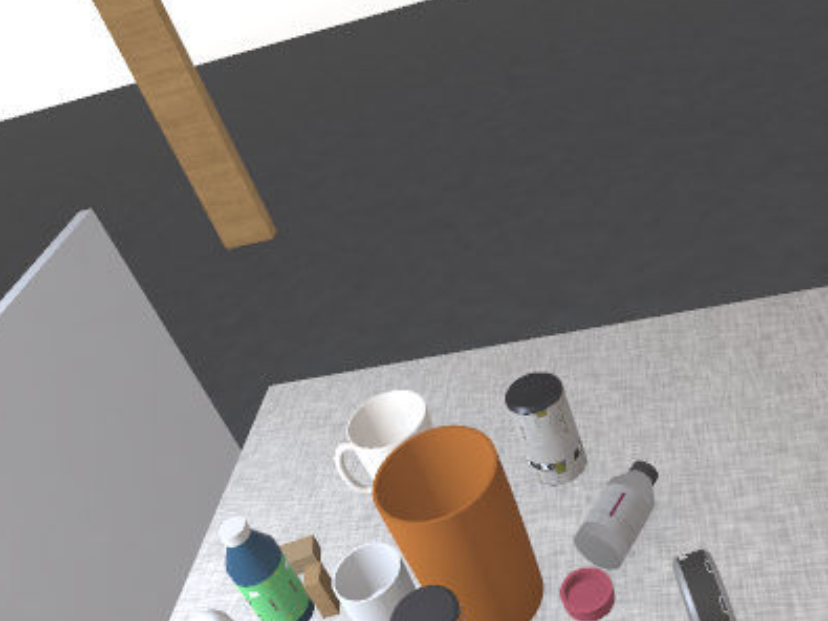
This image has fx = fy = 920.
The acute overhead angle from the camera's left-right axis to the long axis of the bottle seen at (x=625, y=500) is 52°.
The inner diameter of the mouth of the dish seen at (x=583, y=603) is 44 millimeters.
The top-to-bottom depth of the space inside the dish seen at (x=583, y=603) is 13 millimeters.
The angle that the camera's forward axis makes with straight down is 58°.
